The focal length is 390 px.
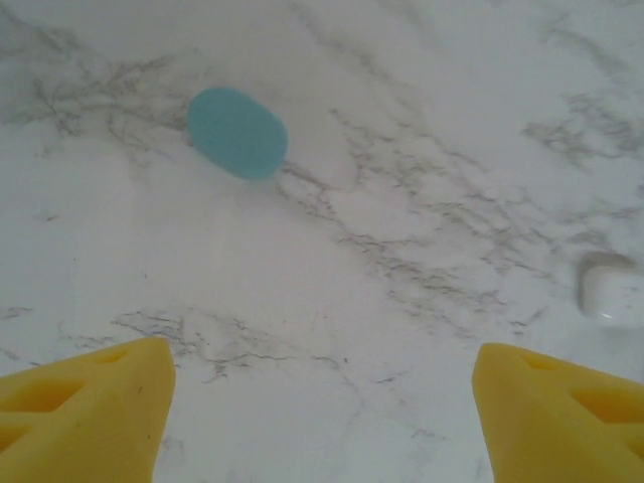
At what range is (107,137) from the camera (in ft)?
0.743

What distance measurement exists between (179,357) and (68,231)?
0.305 feet

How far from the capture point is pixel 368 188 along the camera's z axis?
10.36 inches

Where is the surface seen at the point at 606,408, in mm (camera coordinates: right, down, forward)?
(49, 29, 66)

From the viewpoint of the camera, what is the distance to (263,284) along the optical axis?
0.238 meters

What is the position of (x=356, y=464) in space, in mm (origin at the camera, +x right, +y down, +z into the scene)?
(22, 137, 239)

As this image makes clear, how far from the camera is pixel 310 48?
26.5 centimetres

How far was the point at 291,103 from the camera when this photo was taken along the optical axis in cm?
25.7

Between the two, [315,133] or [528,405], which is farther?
[315,133]

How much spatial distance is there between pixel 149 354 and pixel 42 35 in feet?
0.776

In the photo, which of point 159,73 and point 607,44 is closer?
point 159,73

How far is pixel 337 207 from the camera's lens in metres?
0.256

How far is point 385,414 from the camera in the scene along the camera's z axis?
0.247m

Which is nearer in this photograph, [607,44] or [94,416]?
[94,416]

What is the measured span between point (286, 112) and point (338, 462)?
0.221 m

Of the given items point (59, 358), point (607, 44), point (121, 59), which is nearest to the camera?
point (59, 358)

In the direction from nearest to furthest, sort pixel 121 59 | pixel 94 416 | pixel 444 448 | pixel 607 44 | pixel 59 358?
1. pixel 94 416
2. pixel 59 358
3. pixel 121 59
4. pixel 444 448
5. pixel 607 44

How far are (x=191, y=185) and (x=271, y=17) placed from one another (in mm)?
127

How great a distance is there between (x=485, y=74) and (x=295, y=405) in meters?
0.274

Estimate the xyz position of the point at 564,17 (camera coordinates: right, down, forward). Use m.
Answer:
(0.205, -0.187, 0.326)

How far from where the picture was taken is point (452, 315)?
0.876ft

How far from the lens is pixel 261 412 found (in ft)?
0.752

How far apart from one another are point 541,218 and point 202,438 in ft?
0.910
